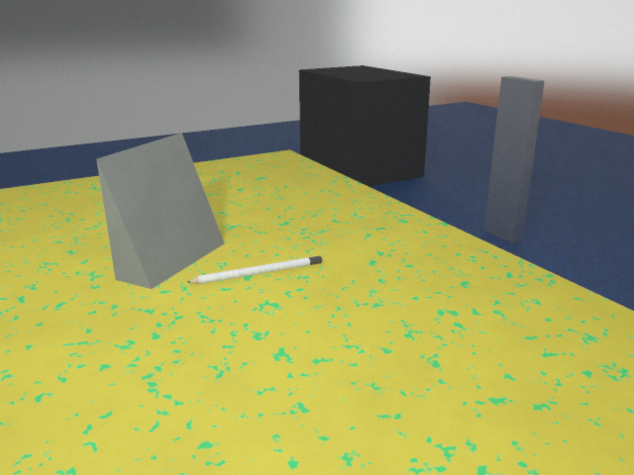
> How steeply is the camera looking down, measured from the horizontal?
22 degrees.
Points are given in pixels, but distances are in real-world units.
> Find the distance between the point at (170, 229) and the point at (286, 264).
13 cm.
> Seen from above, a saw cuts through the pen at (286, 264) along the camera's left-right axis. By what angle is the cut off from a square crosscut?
69 degrees.
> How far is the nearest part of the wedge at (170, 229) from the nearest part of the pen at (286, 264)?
3 cm.
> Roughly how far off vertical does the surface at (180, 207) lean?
20 degrees.
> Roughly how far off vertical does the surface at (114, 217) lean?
1 degree.
